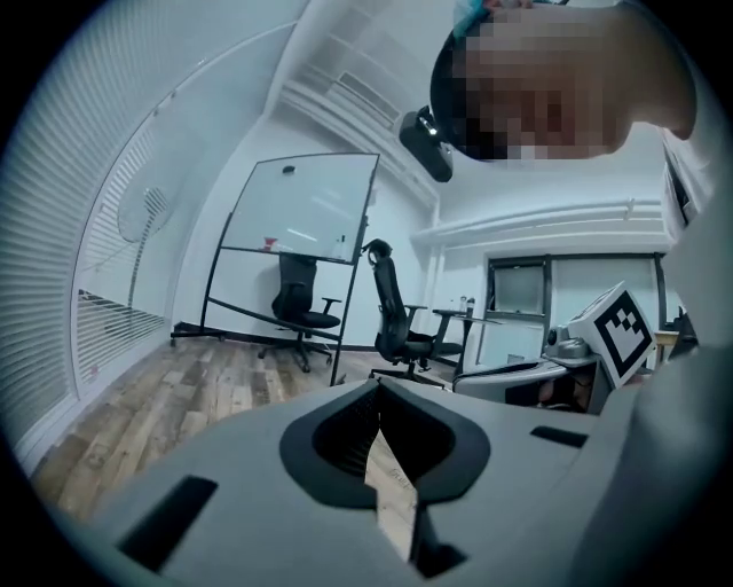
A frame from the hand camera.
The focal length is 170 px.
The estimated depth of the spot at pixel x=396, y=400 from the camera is 0.3 ft.
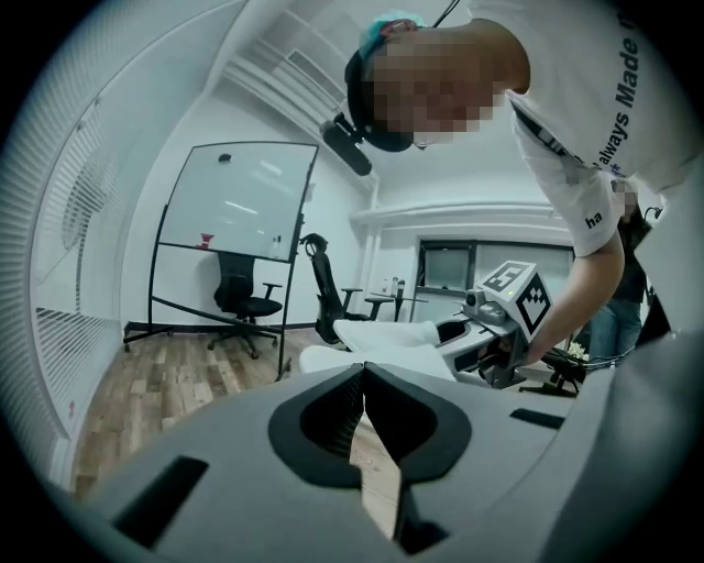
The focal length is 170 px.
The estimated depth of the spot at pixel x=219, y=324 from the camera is 4.8 ft.
